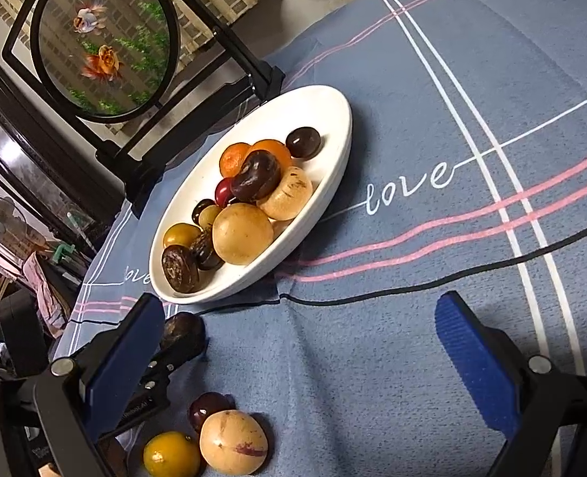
Answer this for the image: the spot at pixel (43, 34) closer to the camera than the spot at pixel (451, 319)?
A: No
B: Yes
A
Checking: how far is the spot at pixel (436, 430) from my camera right now?
A: 11.4 centimeters
B: 8.2 centimeters
A
Estimate the camera's range to the spot at pixel (573, 167).
A: 6.9 centimeters
B: 12.0 centimeters
B
Is the spot at pixel (233, 161) nearer than 60 centimeters to the camera or not?
A: Yes
B: No
A
Estimate the camera's range to the spot at pixel (463, 92).
A: 81.3 centimeters
B: 31.9 centimeters
C: 20.0 centimeters
D: 51.0 centimeters
C
What is the Euclidean distance between the spot at pixel (463, 92) and the spot at pixel (43, 34)?
A: 45.3 centimeters
B: 32.3 centimeters
C: 89.3 centimeters
D: 63.6 centimeters
D
Estimate the camera's range to the spot at pixel (527, 24).
A: 9.0 centimeters
B: 71.7 centimeters
C: 35.9 centimeters
D: 17.9 centimeters
D
